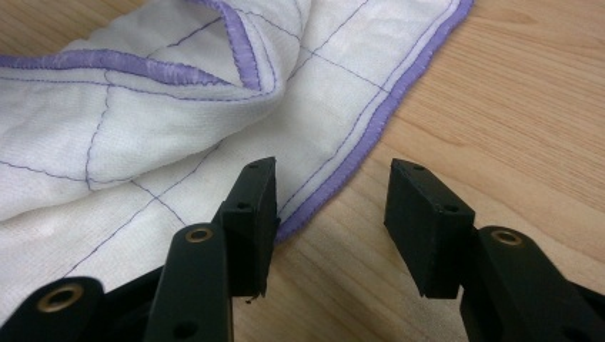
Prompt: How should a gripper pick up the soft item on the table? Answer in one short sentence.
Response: Pinch it gently by an edge or a raised fold and lift slowly.

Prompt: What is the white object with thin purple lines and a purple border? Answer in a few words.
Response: A cloth or towel

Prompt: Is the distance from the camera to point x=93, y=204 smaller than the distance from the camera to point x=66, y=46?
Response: Yep.

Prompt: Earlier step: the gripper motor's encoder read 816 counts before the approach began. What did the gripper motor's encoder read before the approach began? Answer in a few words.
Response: 816 counts

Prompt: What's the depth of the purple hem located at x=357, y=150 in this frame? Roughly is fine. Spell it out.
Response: One hundred twenty-three millimetres.

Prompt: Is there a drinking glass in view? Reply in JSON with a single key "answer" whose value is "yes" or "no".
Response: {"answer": "no"}

